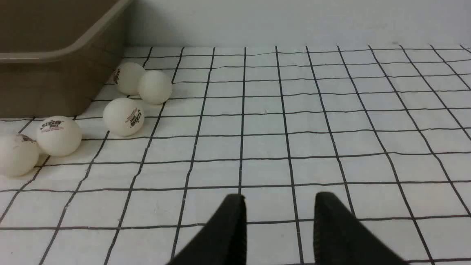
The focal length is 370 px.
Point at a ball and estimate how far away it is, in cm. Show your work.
Location: (123, 116)
Edges: (123, 97), (123, 136)
Apparent size = 136 - 97 = 39 px
Actual size ~ 4.0 cm
Distance from the camera = focal length * actual size / apparent size = 370 * 4.0 / 39 = 37.9 cm
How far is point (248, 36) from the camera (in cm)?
57.6
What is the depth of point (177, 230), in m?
0.30
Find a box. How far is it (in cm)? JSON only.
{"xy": [49, 81], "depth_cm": 38.6}
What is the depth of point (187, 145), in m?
0.38
